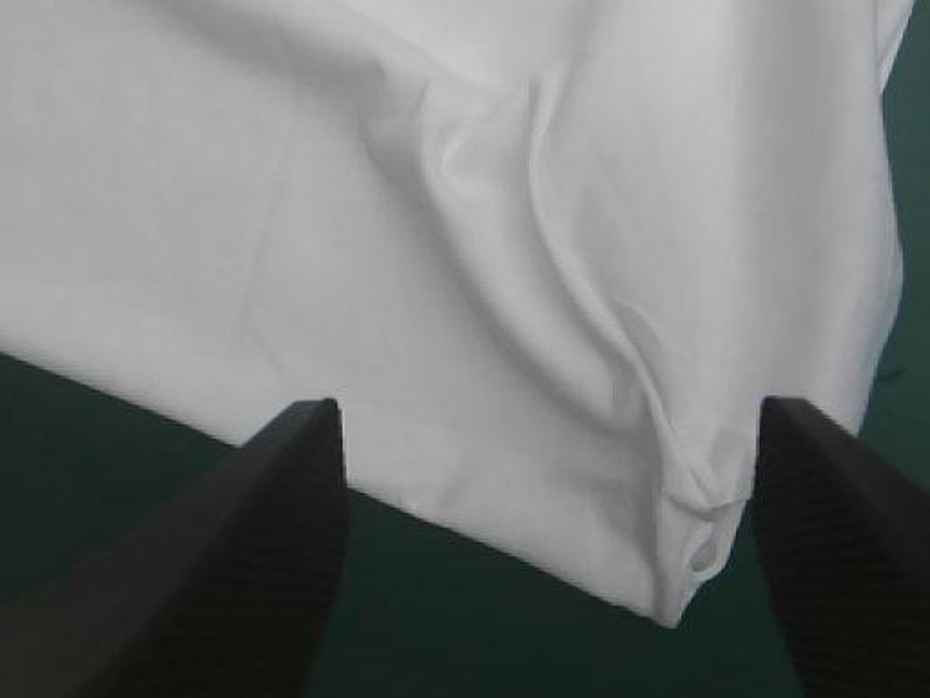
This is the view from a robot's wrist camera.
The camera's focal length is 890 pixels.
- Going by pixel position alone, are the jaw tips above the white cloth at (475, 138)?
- no
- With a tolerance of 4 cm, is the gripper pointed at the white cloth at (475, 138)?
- yes
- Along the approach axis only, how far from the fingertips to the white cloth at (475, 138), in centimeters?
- approx. 14.2 cm
